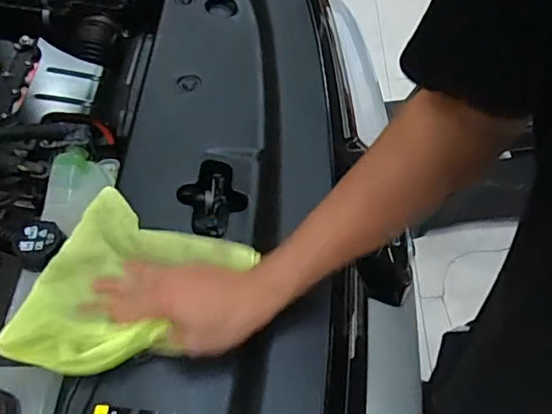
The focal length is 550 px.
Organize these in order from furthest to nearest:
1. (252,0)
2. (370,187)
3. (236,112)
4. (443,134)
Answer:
1. (252,0)
2. (236,112)
3. (370,187)
4. (443,134)

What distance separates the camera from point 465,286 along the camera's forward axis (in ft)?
4.94

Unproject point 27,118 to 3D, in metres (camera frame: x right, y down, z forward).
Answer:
(-0.364, -0.131, 0.829)

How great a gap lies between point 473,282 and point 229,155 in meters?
1.08

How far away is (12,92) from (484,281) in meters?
1.23

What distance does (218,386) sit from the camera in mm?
505

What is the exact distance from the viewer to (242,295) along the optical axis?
48.2 centimetres

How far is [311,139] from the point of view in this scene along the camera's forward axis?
1.01 metres

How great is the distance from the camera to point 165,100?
71.2 centimetres

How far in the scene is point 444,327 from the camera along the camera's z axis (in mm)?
1457

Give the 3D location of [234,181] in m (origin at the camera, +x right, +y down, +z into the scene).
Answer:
(-0.048, -0.030, 0.650)

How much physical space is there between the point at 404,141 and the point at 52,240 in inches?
15.65

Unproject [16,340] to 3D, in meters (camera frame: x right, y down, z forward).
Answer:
(-0.229, 0.118, 0.500)

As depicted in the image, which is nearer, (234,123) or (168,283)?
(168,283)

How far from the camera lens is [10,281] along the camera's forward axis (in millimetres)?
727

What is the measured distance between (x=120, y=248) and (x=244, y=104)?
30.9 cm

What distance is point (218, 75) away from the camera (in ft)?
2.55

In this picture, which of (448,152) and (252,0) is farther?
(252,0)

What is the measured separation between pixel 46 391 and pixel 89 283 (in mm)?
111

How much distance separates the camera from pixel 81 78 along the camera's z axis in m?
0.87

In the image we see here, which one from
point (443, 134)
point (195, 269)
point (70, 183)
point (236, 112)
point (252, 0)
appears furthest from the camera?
point (252, 0)

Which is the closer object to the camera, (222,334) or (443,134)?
(443,134)

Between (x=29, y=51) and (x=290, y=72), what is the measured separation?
41.9 centimetres
